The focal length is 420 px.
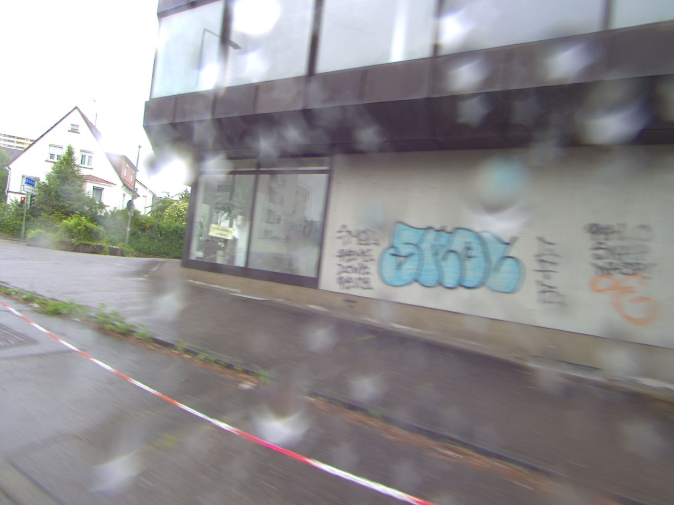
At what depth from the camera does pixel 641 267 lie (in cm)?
638

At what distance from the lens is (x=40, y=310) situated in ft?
21.4

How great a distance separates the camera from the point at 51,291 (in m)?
7.81

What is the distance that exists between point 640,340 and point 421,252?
3721 mm

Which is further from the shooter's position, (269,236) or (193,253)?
(193,253)

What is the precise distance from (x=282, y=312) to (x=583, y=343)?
17.7 feet

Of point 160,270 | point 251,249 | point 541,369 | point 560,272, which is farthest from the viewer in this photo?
point 160,270

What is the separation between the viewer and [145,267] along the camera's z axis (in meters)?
13.6

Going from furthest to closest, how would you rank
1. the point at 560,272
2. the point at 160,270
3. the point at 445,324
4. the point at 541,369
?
the point at 160,270 > the point at 445,324 > the point at 560,272 > the point at 541,369

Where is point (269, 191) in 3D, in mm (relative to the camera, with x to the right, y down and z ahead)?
(-1741, -1522, 10792)

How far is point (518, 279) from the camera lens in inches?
284

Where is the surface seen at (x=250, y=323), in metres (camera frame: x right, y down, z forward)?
(-1.47, 1.17, 7.04)

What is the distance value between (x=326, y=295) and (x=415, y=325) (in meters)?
2.11

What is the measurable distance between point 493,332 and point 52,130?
39565mm

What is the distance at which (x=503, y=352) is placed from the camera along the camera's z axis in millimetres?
7207

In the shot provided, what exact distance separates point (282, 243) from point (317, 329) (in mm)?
4544

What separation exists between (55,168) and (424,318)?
3551 centimetres

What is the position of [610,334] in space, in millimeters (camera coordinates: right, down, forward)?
(4271, 1242, 6485)

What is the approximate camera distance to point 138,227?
112 feet

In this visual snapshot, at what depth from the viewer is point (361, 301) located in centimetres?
870

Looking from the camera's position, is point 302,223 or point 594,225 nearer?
point 594,225

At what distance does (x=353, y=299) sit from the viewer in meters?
8.78

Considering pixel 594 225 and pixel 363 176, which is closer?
pixel 594 225
